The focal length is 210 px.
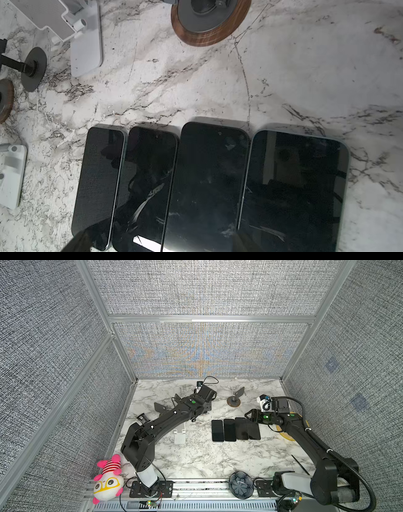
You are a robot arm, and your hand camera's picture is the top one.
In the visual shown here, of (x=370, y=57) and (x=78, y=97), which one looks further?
(x=78, y=97)

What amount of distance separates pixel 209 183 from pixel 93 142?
0.172 meters

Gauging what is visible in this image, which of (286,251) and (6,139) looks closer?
(286,251)

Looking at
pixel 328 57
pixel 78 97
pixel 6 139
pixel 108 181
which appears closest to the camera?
pixel 328 57

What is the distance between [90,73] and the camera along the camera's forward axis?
30.3 cm

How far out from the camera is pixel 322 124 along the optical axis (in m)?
0.204

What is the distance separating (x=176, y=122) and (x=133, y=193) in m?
0.097

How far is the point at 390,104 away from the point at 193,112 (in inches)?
6.28

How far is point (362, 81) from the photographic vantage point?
20.0 centimetres

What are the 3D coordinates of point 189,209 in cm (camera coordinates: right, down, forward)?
(-1.5, 8.1, 22.1)

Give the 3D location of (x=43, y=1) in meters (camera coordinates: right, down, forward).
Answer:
(-0.205, -0.153, 0.236)

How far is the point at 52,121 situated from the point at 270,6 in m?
0.353

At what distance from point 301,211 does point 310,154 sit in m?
0.045

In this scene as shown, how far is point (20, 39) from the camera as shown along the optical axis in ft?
1.261

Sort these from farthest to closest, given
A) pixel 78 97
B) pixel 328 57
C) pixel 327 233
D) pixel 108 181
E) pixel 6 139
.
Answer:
pixel 6 139, pixel 78 97, pixel 108 181, pixel 328 57, pixel 327 233

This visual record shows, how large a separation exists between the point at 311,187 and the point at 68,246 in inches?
7.15

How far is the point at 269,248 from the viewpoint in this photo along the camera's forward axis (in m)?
0.196

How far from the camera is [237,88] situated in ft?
0.754

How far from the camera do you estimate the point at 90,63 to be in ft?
0.972

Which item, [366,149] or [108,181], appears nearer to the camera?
[366,149]

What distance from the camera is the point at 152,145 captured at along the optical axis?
24.4cm

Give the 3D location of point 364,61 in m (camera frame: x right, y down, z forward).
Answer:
(0.129, -0.050, 0.201)

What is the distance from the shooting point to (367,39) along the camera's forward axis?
0.202 meters
